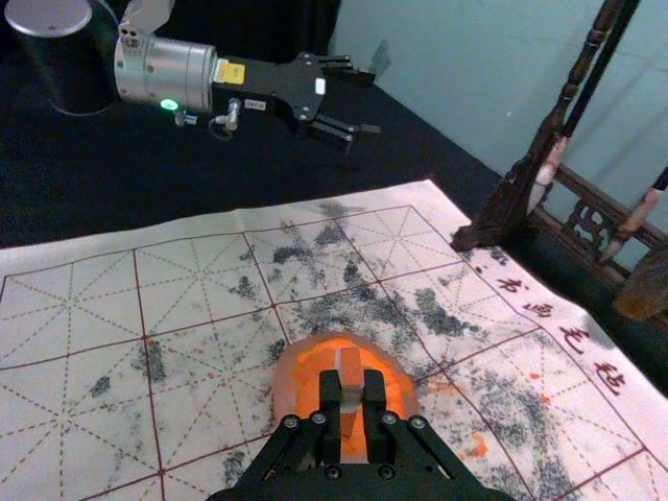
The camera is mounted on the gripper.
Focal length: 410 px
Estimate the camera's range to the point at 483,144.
0.570 m
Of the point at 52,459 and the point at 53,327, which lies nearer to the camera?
The point at 52,459
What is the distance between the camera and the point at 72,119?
0.540 m
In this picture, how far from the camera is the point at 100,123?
0.539 m
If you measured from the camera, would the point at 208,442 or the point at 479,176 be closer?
The point at 208,442
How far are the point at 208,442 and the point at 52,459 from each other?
0.085 m
